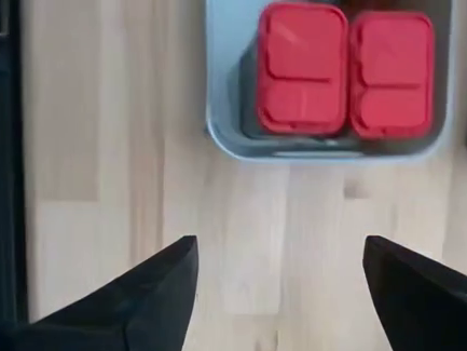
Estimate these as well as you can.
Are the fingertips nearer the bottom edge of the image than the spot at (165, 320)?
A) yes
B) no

B

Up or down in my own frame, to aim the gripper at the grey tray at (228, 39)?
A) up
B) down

A

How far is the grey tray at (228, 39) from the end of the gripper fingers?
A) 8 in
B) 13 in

A

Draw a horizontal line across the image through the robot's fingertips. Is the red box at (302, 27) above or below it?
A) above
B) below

A

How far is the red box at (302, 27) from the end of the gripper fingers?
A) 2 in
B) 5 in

B

